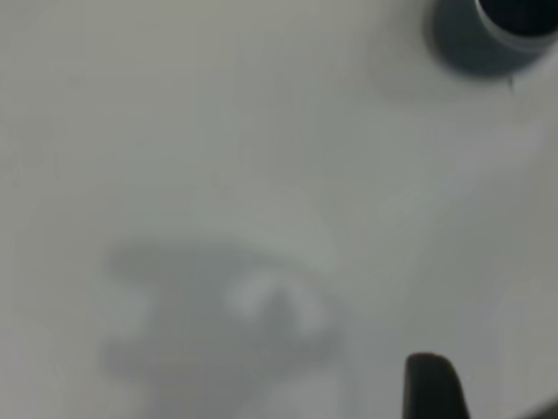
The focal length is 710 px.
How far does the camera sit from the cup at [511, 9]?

532 mm.

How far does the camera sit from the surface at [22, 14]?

530 mm.

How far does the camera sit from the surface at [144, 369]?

524 mm.

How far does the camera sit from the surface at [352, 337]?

536 mm.

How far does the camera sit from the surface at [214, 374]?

528 mm.

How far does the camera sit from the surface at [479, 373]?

542 mm.

